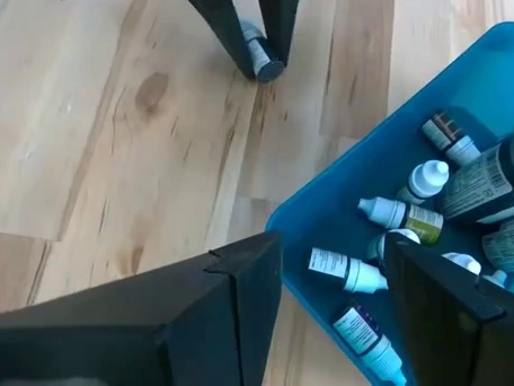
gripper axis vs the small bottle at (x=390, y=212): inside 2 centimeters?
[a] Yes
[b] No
b
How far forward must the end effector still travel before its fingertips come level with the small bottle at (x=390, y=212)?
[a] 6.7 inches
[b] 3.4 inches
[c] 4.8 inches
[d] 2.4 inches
b
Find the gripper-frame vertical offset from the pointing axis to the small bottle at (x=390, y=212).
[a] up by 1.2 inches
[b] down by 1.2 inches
b
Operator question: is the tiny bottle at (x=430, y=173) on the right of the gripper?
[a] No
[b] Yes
b
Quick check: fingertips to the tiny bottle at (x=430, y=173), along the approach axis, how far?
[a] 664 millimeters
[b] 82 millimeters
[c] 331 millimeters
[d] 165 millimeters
b
